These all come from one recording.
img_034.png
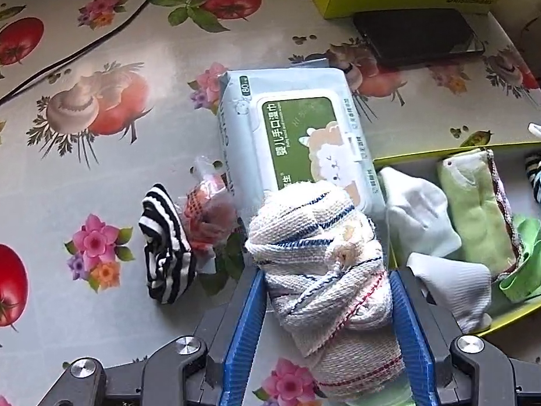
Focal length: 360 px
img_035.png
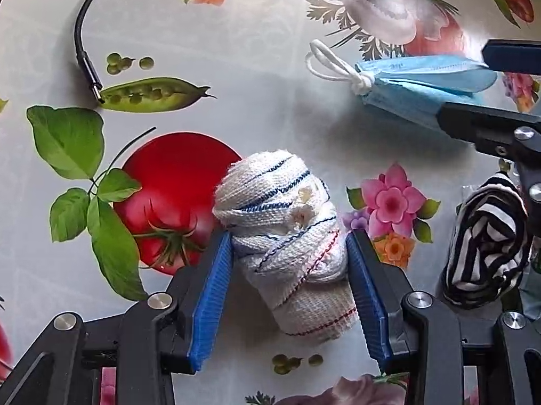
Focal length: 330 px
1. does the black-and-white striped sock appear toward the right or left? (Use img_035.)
right
